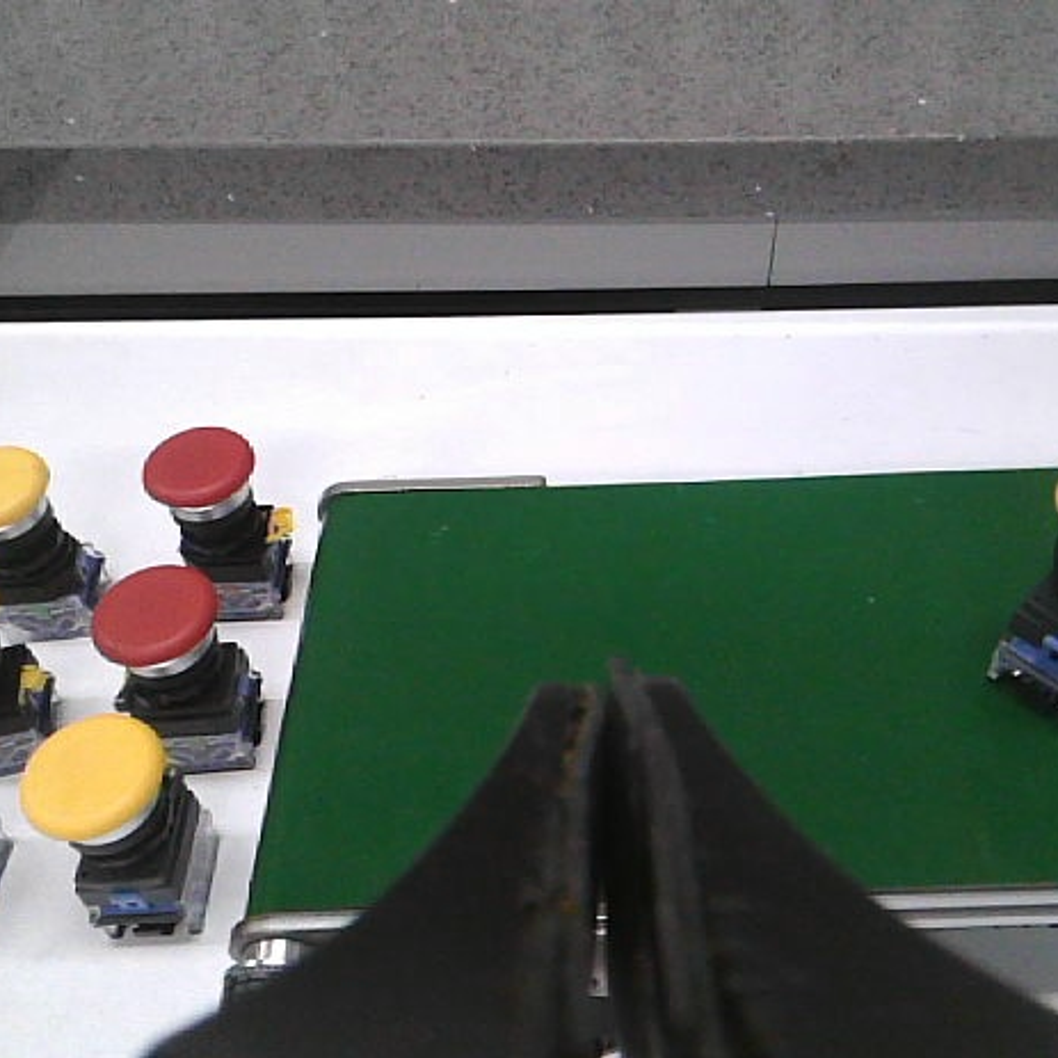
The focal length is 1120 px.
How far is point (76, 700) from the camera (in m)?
0.415
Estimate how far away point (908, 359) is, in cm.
54.0
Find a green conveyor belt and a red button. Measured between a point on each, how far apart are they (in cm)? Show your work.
Green conveyor belt: at (828, 615), depth ≈ 35.0 cm
Red button: at (197, 467), depth ≈ 39.2 cm
Difference across the image ≈ 21.7 cm
Depth difference = 39.2 - 35.0 = 4.2 cm
Total distance = √(difference across the image² + depth difference²) = √(21.7² + 4.2²) = 22.1 cm
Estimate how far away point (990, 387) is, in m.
0.525
